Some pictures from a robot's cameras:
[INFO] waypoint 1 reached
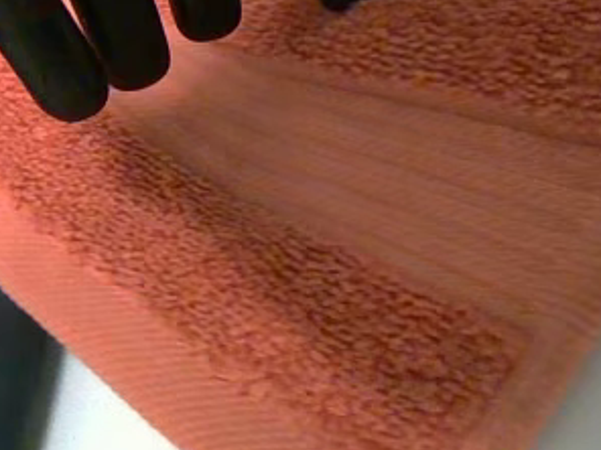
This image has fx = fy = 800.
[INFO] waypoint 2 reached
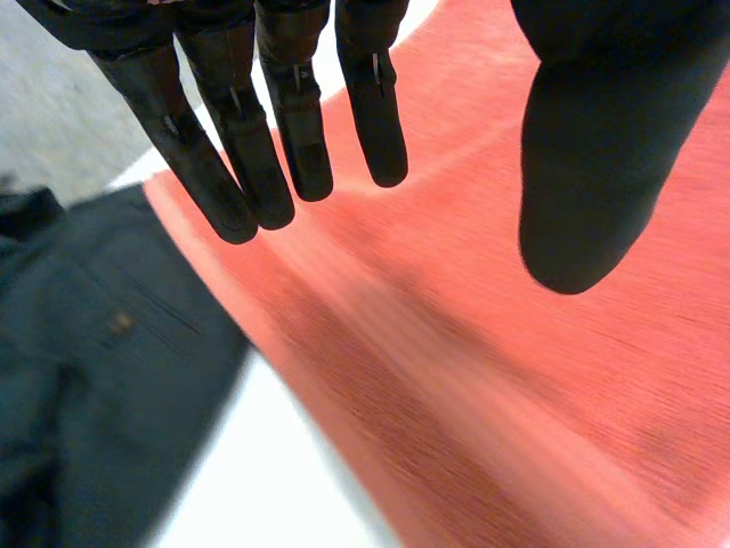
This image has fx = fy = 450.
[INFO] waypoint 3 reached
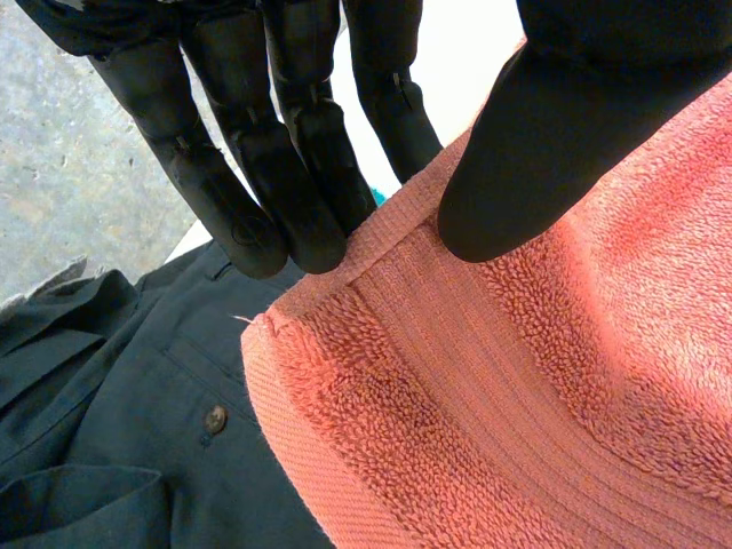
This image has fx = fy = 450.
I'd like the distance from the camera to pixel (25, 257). Roughly 49.4 cm from the viewpoint.
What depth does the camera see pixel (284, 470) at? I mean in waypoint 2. It's 20.2 cm away.
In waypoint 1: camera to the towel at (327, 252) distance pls I'd say 13.7 cm.
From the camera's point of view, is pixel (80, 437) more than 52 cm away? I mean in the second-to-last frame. Nope
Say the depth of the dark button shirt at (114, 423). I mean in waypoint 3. The dark button shirt at (114, 423) sits about 24.7 cm away.
